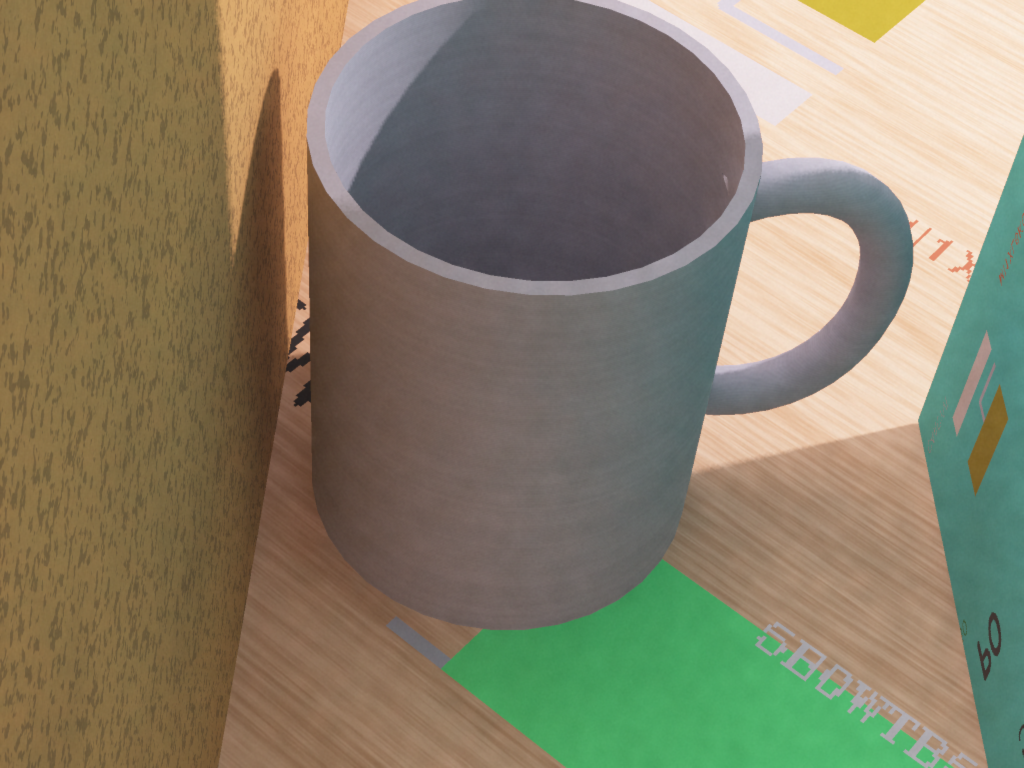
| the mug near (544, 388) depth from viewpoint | 310 mm. |
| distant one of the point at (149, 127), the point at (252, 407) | The point at (252, 407). |
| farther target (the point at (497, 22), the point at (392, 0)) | The point at (392, 0). |
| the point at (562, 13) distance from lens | 343 mm. |
